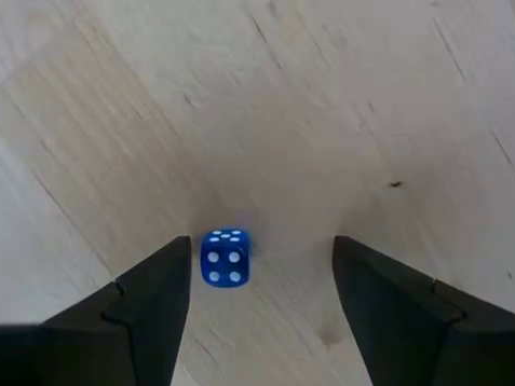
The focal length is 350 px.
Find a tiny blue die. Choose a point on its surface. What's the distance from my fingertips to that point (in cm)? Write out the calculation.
Where the fingertips would meet: at (266, 254), depth ≈ 10.9 cm
Tiny blue die: at (227, 259), depth ≈ 10.0 cm
Ahead = object depth - fingertip depth = 10.0 - 10.9 = -0.9 cm
Right of the fingertips ≈ -1.2 cm
Down from the fingertips ≈ 0.0 cm
Distance = √(ahead² + right² + down²) = √((-0.9)² + (-1.2)² + 0.0²) = 1.5 cm
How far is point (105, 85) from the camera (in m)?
0.102
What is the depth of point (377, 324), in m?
0.081
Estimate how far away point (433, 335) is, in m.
0.062
